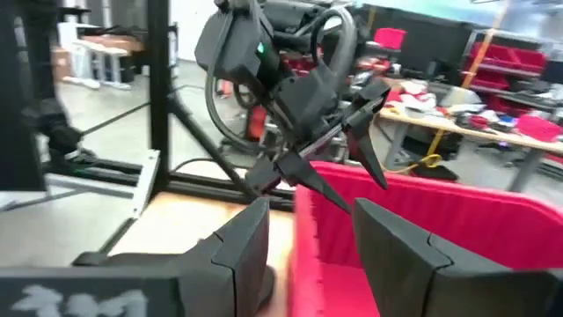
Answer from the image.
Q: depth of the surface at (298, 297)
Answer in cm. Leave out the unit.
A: 23.5
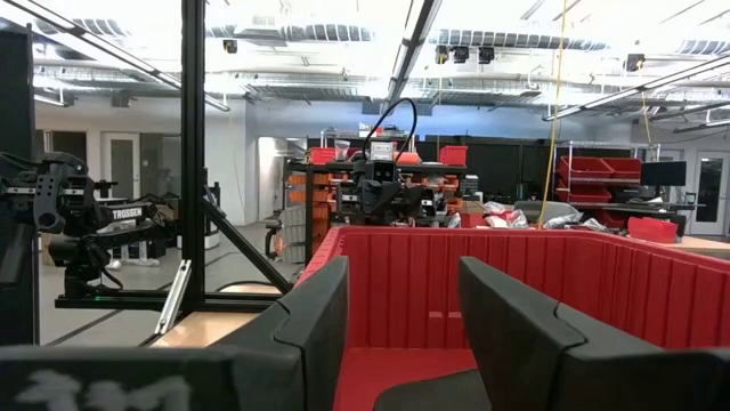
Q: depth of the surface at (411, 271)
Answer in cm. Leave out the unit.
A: 59.4
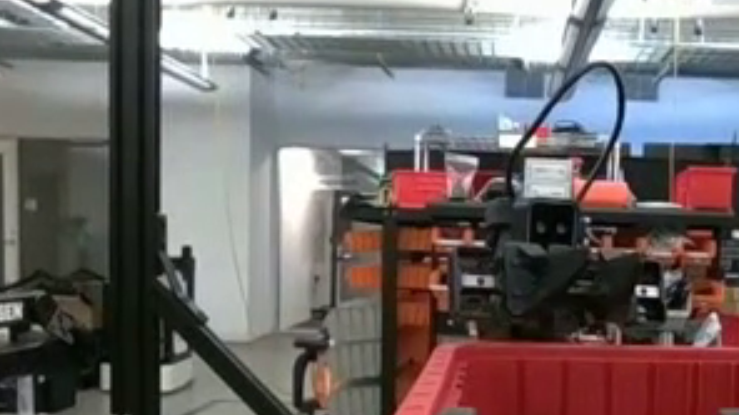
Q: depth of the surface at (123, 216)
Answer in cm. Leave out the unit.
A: 78.9
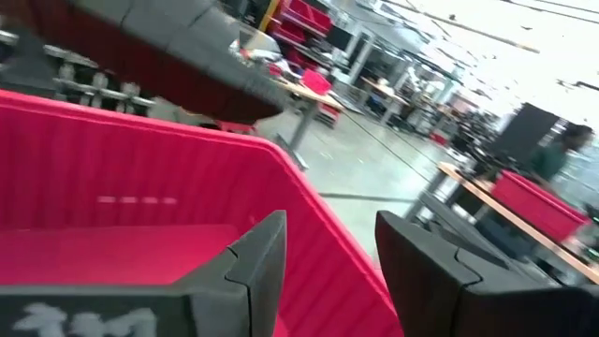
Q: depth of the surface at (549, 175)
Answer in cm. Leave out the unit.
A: 253.7
